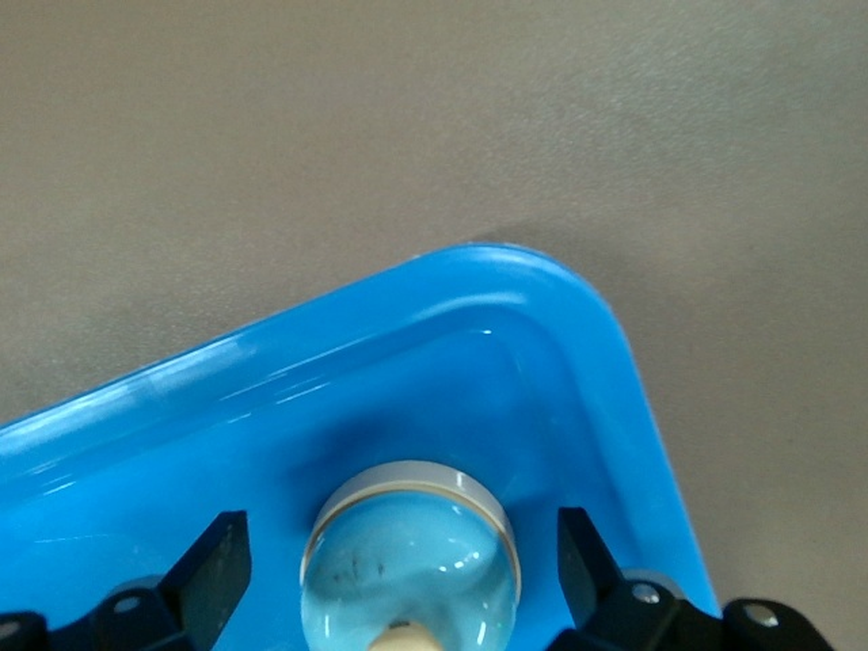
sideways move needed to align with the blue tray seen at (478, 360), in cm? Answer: Right: 2.3cm.
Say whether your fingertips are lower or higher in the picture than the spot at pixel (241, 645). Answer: Higher.
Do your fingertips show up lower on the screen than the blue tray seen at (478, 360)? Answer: Yes.
